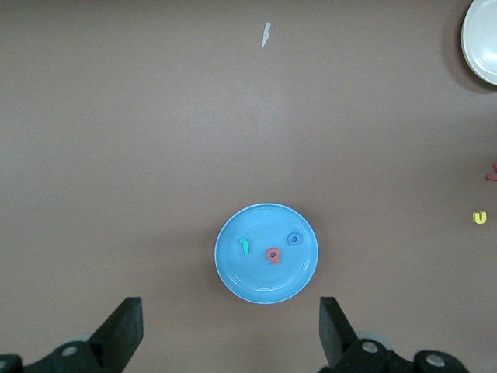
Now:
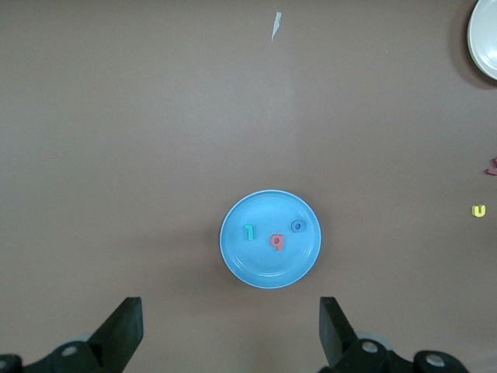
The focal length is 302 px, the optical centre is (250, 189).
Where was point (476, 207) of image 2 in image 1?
[477, 214]
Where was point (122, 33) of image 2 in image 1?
[110, 49]
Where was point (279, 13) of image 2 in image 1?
[268, 23]
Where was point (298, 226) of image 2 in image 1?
[294, 239]
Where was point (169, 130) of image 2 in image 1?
[160, 145]
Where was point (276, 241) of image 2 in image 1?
[273, 255]
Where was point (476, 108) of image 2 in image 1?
[473, 113]
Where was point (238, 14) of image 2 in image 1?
[226, 26]
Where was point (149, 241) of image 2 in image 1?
[143, 258]
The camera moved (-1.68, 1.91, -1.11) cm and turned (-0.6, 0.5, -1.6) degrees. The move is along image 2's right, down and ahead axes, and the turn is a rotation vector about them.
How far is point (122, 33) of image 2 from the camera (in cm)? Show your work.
In image 1: (110, 49)
Lens distortion: small
Without the rotation = (110, 49) rotated by (0.6, -0.5, 1.6) degrees = (110, 41)
Disparity in x = 110 - 122 = -12 px
Pixels from centre = 110 - 250 = -140 px
Depth = (focal length × move right - pixels from centre × move ahead) / disparity = (302 × (-1.68) - (-140) × (-1.11)) / (-12) = (-507.36 - 155.4) / (-12) = -662.76 / (-12) = 55.2 cm
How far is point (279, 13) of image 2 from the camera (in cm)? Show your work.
In image 1: (268, 23)
Lens distortion: small
Without the rotation = (268, 23) rotated by (0.6, -0.5, 1.6) degrees = (270, 19)
Disparity in x = 270 - 279 = -9 px, too small to triangulate
Estimated depth ≈ 56.2 cm
